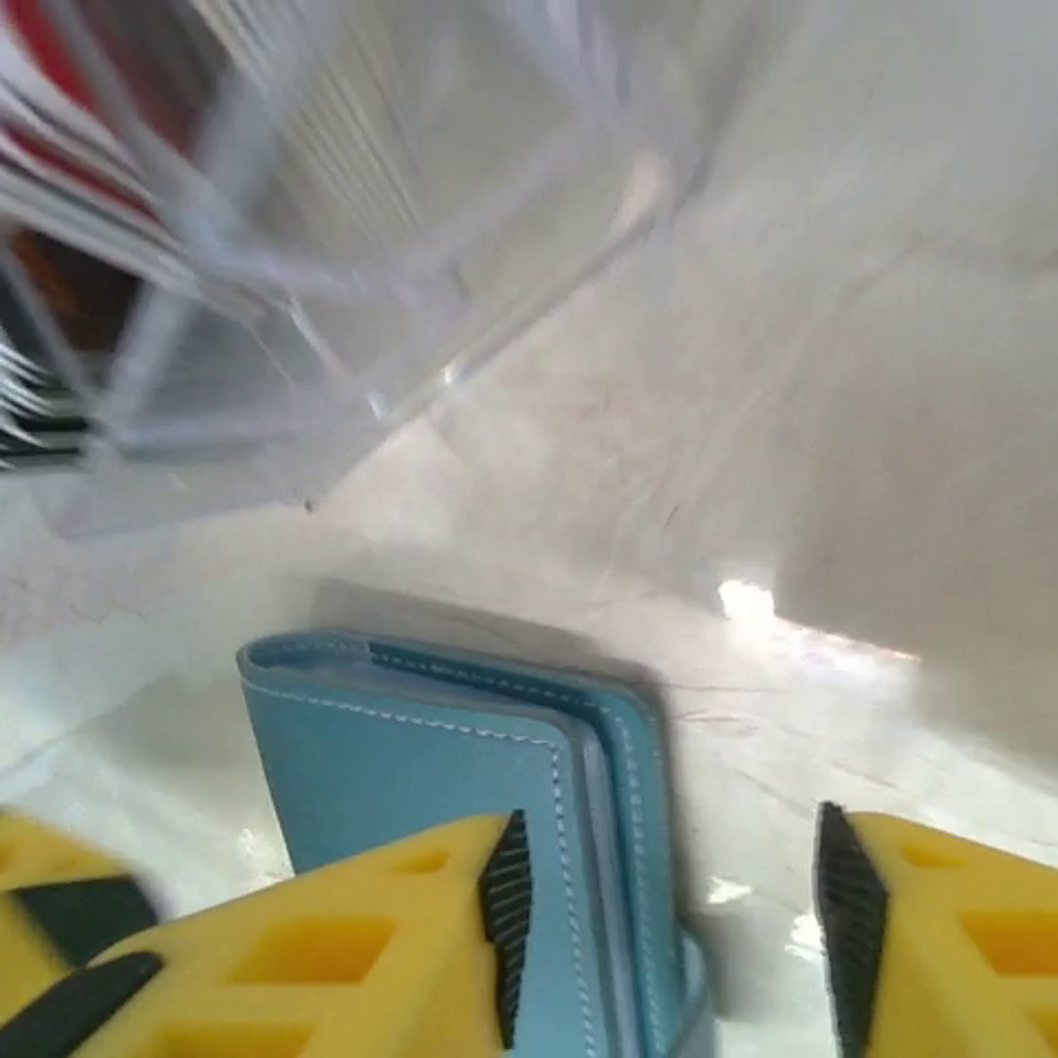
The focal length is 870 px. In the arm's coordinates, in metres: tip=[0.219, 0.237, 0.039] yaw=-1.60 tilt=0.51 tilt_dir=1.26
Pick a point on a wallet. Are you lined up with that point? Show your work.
Wallet: pixel (389, 739)
Where the gripper would land: (777, 725)
Error right in the picture: about -0.060 m
Error up in the picture: about -0.012 m
Picture right, in the arm's axes = (cos(yaw), sin(yaw)) = (cos(-1.60), sin(-1.60)) = (-0.029, -1.000)
Picture up, in the arm's axes = (-sin(yaw), cos(yaw)) = (1.000, -0.029)
Move = error right * picture right + error up * picture up = -0.060 * (-0.029, -1.000) + (-0.012) * (1.000, -0.029) = (-0.010, 0.060) m
Target = tip + move = (0.219, 0.237) + (-0.010, 0.060) = (0.209, 0.297) m
Distance to move = sqrt((-0.010)^2 + 0.060^2) = 0.061 m
Lined up (within 0.02 m)? 0.061 >= 0.02, so no
